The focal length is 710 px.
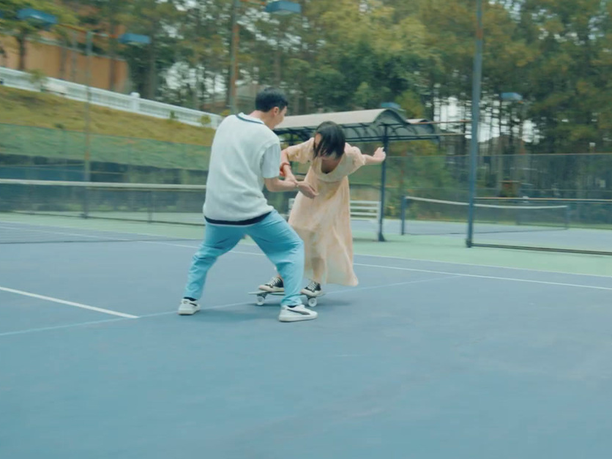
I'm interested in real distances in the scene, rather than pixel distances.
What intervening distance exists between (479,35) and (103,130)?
55.7ft

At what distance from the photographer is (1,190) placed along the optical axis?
63.2ft

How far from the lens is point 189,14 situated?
3630 centimetres

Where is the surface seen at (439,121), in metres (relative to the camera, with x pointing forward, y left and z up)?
(12.12, -2.33, 1.88)

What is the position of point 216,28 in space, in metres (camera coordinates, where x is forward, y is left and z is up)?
(36.27, 4.37, 10.01)

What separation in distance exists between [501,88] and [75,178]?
20205 mm

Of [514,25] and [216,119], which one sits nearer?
[216,119]

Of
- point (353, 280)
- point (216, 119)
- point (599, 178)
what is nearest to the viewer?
point (353, 280)

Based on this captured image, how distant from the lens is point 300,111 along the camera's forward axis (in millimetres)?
31359

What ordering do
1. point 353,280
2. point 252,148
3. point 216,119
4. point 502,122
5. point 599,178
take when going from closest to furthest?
point 252,148
point 353,280
point 599,178
point 216,119
point 502,122

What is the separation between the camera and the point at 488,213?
21169mm

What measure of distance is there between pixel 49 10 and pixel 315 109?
740 inches

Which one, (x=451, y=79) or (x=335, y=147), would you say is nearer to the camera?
(x=335, y=147)

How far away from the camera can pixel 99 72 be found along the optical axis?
2916 cm

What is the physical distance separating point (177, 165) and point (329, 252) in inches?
800

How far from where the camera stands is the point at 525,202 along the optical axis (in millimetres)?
19808

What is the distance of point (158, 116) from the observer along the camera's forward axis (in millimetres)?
30117

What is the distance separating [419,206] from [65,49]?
37.5ft

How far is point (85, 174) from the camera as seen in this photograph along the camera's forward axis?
79.1 ft

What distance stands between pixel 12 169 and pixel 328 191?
65.2 ft

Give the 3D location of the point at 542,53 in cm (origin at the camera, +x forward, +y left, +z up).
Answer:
(3419, -1182, 889)

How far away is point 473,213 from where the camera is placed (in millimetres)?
12625

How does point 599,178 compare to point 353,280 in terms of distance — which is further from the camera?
point 599,178
